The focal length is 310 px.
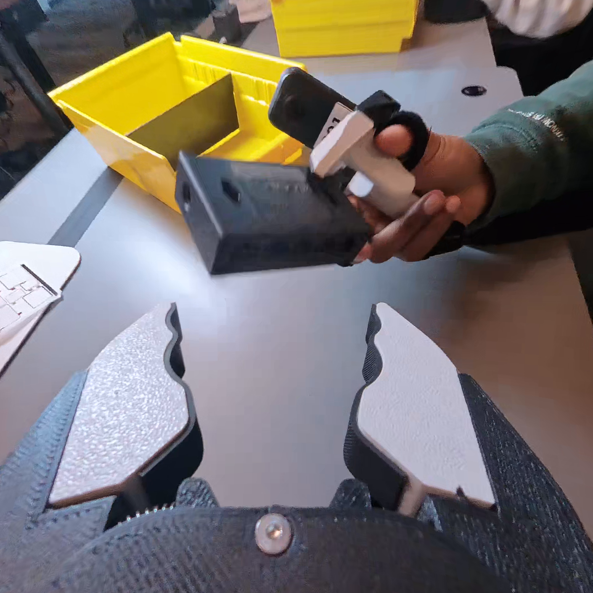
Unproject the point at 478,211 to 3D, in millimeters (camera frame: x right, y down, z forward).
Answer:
(145, -67, 268)

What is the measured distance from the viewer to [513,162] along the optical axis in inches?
10.21

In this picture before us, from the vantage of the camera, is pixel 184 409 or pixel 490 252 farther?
pixel 490 252

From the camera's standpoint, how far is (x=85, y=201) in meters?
0.450

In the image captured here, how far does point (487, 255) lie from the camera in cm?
33.1

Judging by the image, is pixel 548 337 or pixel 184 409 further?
pixel 548 337

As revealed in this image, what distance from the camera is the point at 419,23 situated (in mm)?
797

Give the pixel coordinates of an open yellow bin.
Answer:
[131, 123]

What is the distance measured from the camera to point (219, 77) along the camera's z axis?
1.569 feet

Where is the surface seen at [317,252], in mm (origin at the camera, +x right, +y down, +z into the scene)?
(9, -20, 151)

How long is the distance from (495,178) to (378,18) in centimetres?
60.6

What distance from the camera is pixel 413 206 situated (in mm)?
233

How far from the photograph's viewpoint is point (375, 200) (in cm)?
24.1

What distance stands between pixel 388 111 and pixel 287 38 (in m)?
0.695

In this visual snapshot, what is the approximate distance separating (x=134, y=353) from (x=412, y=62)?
79.6cm

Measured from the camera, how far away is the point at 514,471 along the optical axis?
64 mm

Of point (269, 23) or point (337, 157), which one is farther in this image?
point (269, 23)

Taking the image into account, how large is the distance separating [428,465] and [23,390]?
0.367 metres
